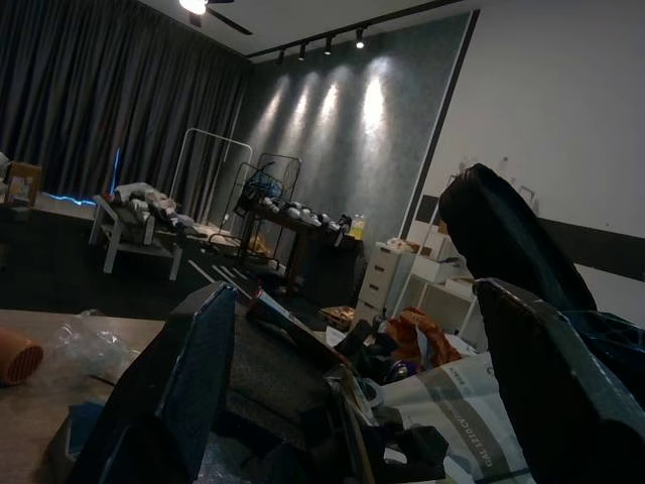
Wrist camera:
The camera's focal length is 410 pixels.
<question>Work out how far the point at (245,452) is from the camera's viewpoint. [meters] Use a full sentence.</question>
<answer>The camera sees the point at (245,452) at a depth of 0.267 meters.</answer>
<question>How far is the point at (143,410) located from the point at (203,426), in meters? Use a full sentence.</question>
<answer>distance from the point at (143,410) to the point at (203,426) is roughly 0.020 meters</answer>
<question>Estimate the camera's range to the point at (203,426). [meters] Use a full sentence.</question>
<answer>The point at (203,426) lies at roughly 0.079 meters from the camera.</answer>
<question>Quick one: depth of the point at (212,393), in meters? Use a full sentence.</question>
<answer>The point at (212,393) appears at a camera distance of 0.085 meters.</answer>
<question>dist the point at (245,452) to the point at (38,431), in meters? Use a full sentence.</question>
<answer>distance from the point at (245,452) to the point at (38,431) is roughly 0.187 meters</answer>
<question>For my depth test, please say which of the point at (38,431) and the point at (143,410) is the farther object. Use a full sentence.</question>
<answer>For the point at (38,431) versus the point at (143,410), the deeper object is the point at (38,431).</answer>
